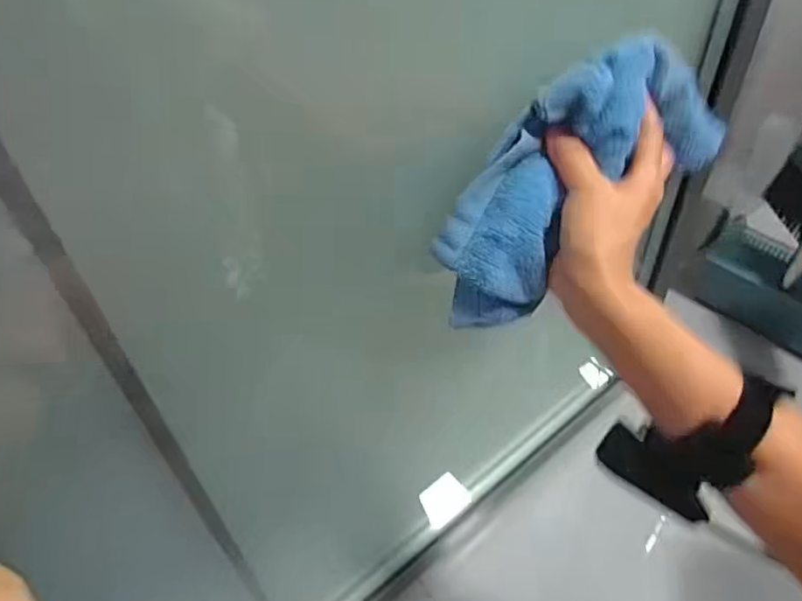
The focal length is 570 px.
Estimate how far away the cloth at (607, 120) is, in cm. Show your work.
Edge pixels: (451, 316), (708, 104)
Physical size ≈ 22.0 cm
Apparent size = √((708 - 451)² + (316 - 104)²) = 333 px
Depth = focal length × physical size / apparent size = 570 × 22.0 / 333 = 37.7 cm
